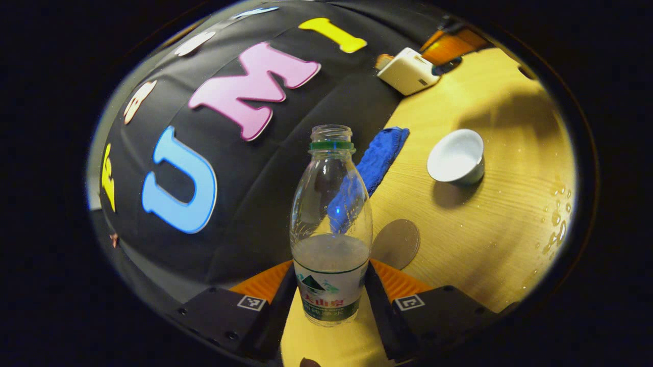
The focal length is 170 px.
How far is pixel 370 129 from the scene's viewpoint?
49.7 centimetres

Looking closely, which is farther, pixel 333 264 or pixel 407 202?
pixel 407 202

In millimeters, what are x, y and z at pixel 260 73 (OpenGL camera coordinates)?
(-193, 370, -335)

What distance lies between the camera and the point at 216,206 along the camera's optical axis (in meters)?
0.395

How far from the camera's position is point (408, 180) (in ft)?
0.995

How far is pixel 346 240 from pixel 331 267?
23 millimetres

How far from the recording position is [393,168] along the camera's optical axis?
37.0 cm

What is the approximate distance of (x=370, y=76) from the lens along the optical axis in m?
0.446

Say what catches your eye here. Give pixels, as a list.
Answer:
- clear uncapped water bottle (330, 203)
- round brown coaster (396, 243)
- white teacup (457, 155)

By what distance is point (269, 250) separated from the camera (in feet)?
1.643

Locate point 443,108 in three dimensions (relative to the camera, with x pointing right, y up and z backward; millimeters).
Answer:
(291, 221, -286)

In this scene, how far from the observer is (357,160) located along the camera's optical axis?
0.513 m

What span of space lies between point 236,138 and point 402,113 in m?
0.533

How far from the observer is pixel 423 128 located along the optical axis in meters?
0.340

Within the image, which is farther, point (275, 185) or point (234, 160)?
point (275, 185)

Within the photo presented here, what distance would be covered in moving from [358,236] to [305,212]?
0.123 ft

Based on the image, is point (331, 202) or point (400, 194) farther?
point (400, 194)

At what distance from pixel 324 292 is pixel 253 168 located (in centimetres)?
39.5
